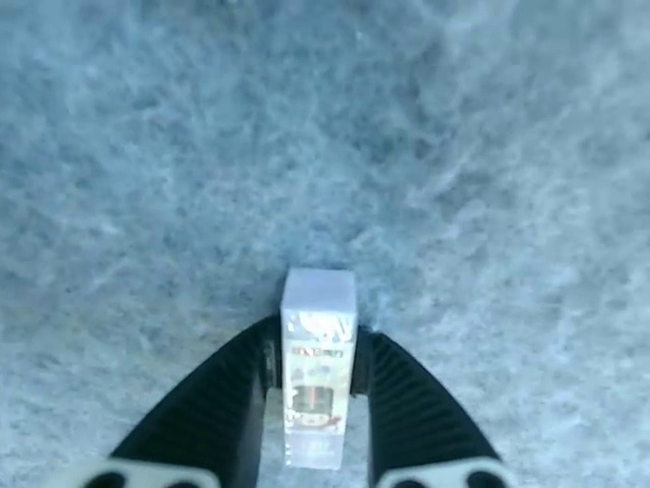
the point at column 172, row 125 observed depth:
9 centimetres
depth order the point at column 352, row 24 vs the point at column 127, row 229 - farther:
the point at column 127, row 229
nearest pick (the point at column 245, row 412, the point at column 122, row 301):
the point at column 245, row 412
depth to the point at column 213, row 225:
10 centimetres
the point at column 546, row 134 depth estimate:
8 centimetres
